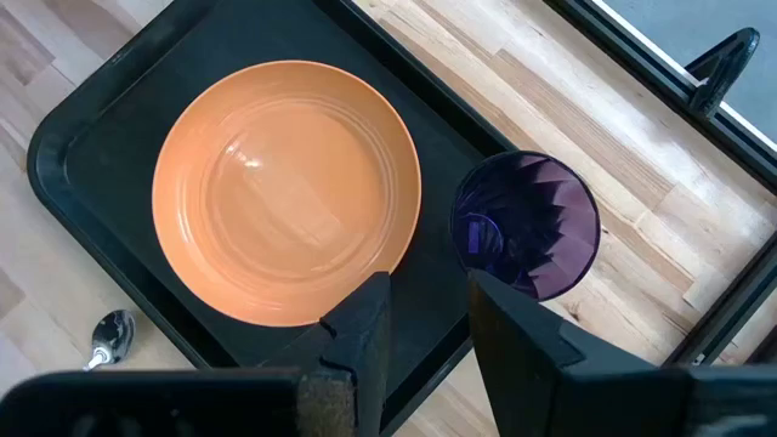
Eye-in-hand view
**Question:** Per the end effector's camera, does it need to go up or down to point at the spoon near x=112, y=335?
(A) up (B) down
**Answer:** B

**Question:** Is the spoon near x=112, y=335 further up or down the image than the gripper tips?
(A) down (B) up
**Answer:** A

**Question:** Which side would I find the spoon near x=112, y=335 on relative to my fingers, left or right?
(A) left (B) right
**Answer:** A

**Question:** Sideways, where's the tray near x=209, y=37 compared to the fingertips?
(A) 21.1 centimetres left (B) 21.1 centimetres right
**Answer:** A

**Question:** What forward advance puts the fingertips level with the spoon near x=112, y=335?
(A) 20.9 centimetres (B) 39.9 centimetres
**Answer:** A

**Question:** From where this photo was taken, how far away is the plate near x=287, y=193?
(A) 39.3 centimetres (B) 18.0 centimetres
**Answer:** A

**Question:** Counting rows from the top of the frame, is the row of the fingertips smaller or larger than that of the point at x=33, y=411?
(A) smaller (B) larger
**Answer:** A

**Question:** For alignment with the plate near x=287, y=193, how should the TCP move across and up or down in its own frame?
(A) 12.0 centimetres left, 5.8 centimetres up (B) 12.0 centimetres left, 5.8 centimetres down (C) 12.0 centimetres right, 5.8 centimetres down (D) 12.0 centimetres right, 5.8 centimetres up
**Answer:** B

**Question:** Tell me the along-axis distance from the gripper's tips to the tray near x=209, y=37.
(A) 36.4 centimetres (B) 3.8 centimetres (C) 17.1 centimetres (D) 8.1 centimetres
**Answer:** A

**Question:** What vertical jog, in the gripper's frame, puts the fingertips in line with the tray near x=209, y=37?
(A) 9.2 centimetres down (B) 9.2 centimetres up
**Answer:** B

